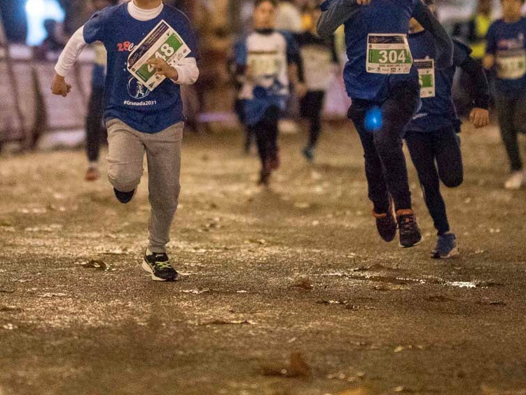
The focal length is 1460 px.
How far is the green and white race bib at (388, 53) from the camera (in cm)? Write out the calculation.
Opposite edges: (366, 57), (412, 57)
Real span ~ 26.1 cm
Apparent span = 412 - 366 = 46 px
Depth = focal length * real span / apparent span = 1460 * 26.1 / 46 = 828.4 cm
